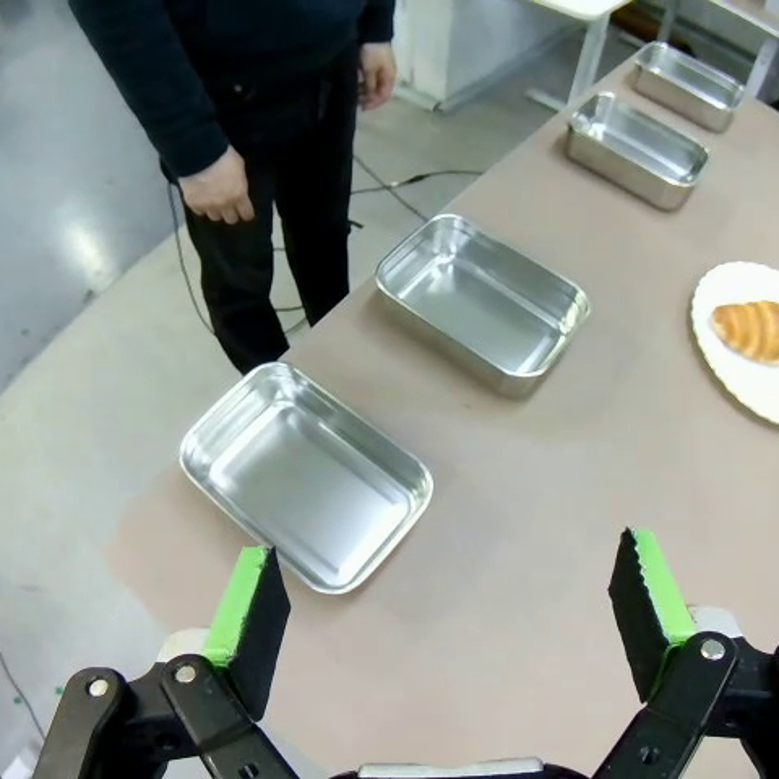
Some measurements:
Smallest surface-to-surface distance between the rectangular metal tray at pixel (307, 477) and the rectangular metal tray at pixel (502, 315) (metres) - 0.099 m
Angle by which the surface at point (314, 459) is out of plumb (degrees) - 89 degrees
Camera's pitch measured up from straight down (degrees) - 29 degrees
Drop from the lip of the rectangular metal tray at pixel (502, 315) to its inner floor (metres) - 0.051 m
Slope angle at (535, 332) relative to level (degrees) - 2 degrees
